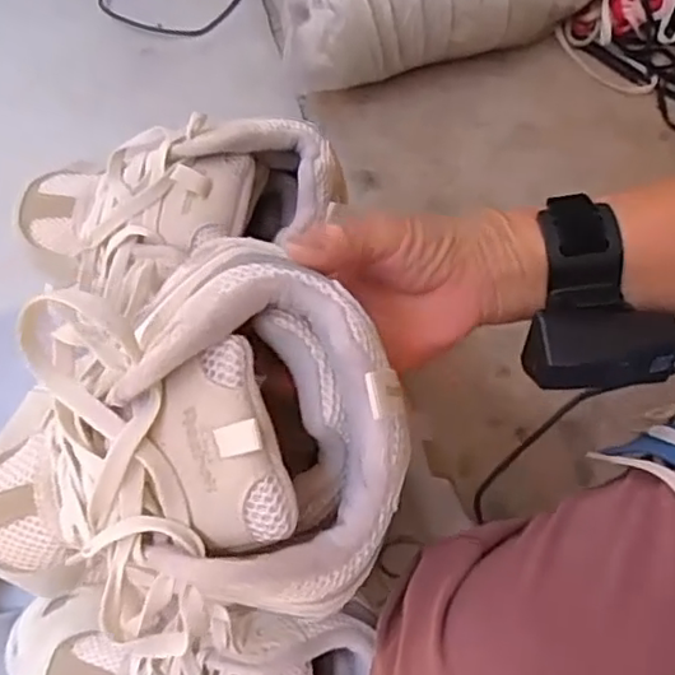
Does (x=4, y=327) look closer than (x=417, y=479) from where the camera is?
No

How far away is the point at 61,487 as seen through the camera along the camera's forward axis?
0.306m

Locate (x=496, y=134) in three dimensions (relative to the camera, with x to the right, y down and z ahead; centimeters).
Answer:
(18.7, -23.9, 85.5)

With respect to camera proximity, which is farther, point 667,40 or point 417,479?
point 667,40

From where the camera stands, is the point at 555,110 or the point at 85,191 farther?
the point at 555,110

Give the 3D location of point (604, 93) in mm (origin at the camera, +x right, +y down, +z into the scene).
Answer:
(323, -295, 871)

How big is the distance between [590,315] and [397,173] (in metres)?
0.540

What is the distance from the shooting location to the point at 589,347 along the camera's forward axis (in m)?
0.330

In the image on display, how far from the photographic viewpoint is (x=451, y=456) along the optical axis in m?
0.725

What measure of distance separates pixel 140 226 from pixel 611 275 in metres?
0.245

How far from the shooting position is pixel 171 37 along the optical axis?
3.005 feet

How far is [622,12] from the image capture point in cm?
87.9

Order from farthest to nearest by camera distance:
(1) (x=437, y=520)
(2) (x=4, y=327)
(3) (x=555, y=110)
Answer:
1. (3) (x=555, y=110)
2. (2) (x=4, y=327)
3. (1) (x=437, y=520)

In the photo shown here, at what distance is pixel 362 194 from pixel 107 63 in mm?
372

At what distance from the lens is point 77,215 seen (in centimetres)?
45.5

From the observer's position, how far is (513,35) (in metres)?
0.832

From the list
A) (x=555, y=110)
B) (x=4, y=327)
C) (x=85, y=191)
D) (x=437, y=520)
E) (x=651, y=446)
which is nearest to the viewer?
(x=651, y=446)

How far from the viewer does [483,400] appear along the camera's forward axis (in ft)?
2.418

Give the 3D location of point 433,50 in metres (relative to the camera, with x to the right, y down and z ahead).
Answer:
(0.109, -0.323, 0.816)

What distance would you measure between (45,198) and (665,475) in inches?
15.29

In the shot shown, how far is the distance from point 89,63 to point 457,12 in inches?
18.15

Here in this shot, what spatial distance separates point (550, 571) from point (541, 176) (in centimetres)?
65.1

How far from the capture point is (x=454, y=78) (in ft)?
2.884
